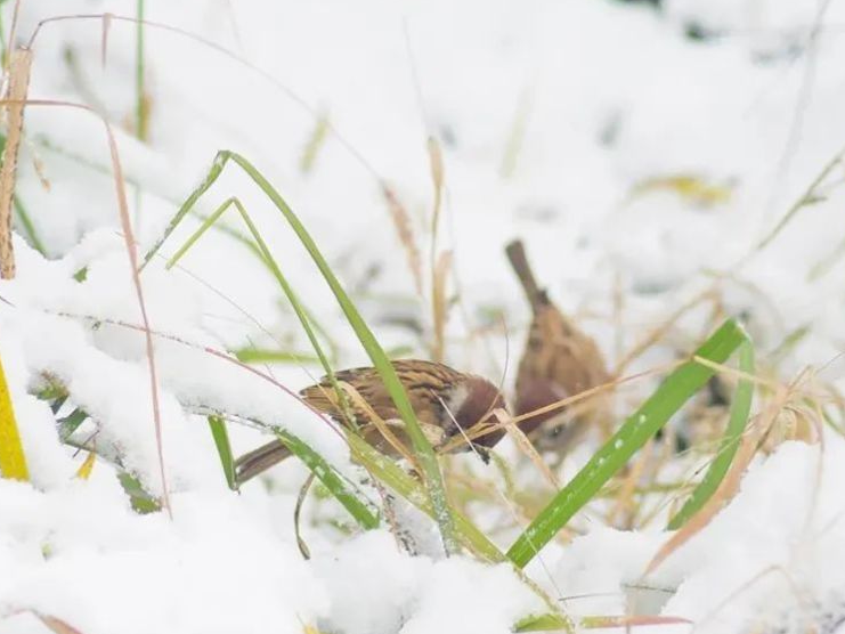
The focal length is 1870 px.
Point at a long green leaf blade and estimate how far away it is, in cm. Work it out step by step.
Pixel: (626, 443)
Endpoints: (512, 561), (738, 326)
Size in the image = √((738 - 512)² + (561 - 326)²) = 326 px
Actual size ≈ 13.2 cm
Distance from the camera = focal length · actual size / size in the image = 1870 · 13.2 / 326 = 75.7 cm
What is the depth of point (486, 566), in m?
0.77
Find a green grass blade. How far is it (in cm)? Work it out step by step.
Pixel: (370, 349)
Endpoints: (226, 151), (455, 547)
Size in the image = √((455 - 226)² + (547 - 151)²) = 457 px
Actual size ≈ 18.6 cm
Distance from the camera = focal length · actual size / size in the image = 1870 · 18.6 / 457 = 76.1 cm
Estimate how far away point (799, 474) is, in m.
0.74
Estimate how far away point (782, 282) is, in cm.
138.0
